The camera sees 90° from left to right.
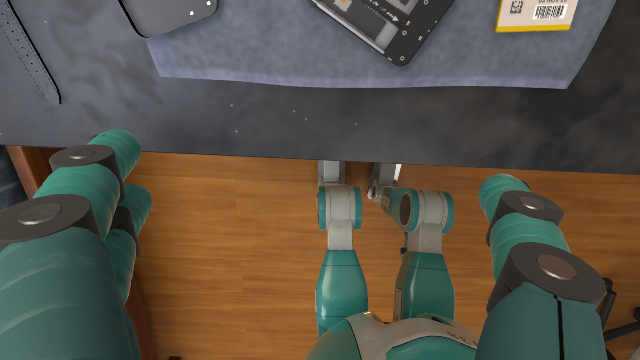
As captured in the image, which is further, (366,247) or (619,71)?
(366,247)

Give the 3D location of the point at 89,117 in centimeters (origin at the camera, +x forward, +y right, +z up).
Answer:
(29.9, -21.6, 5.8)

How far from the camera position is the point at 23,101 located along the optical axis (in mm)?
291

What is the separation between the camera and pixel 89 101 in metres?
0.29

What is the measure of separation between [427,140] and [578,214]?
52.75 inches

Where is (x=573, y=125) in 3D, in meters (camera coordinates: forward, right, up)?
(0.309, 0.245, 0.053)

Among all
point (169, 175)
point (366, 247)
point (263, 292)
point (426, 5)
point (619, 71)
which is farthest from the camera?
point (263, 292)

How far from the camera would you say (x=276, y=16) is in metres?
0.26

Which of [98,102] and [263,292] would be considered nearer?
[98,102]

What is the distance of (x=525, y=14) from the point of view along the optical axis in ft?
0.84

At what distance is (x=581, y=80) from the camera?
0.947 ft

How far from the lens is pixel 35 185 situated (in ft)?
2.39

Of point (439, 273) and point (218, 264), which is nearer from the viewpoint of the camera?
point (439, 273)

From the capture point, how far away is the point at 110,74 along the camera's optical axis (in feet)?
0.92

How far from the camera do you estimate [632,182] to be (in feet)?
3.95

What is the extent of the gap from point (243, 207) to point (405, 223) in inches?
27.42

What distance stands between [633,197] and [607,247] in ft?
0.81

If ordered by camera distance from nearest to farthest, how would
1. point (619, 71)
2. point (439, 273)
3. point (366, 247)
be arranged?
point (619, 71) < point (439, 273) < point (366, 247)

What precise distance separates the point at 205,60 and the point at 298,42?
81mm

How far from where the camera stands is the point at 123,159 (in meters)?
0.11

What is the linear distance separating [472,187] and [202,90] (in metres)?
1.15

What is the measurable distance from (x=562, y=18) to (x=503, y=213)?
24.8 cm

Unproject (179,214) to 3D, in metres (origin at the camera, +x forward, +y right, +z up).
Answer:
(1.247, -0.548, -0.135)
